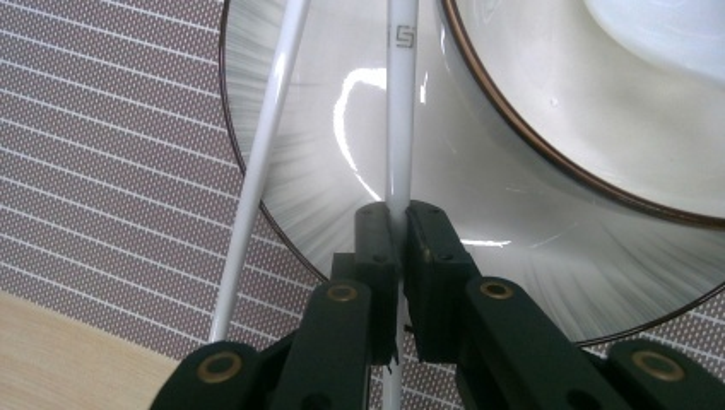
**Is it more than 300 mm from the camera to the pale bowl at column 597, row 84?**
No.

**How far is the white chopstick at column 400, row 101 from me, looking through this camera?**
87 mm.

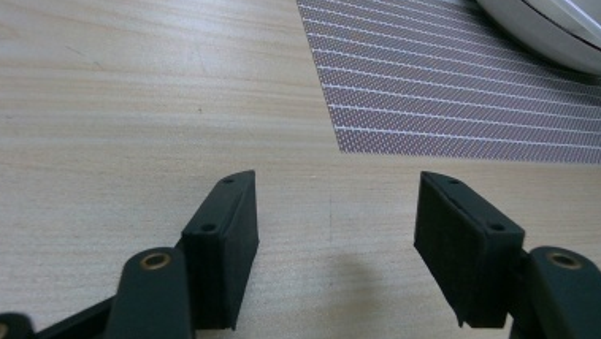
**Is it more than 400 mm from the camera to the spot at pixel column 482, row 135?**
No.

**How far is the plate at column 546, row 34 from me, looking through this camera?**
232 mm.

